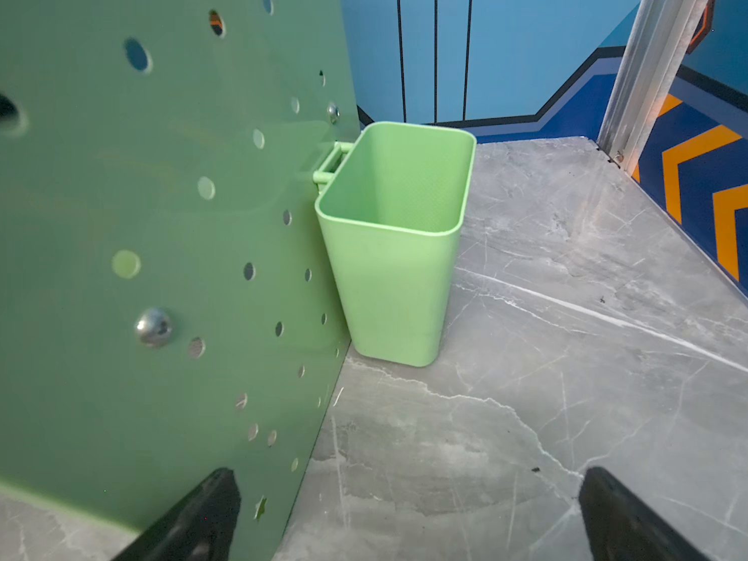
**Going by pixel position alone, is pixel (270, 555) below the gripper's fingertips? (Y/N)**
Y.

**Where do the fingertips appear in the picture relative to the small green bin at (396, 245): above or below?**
Below.

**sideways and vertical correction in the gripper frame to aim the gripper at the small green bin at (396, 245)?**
Left: 0.005 m; up: 0.043 m.

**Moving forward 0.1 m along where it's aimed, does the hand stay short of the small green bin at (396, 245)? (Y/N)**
N.

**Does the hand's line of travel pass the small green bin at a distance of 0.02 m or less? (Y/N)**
N.

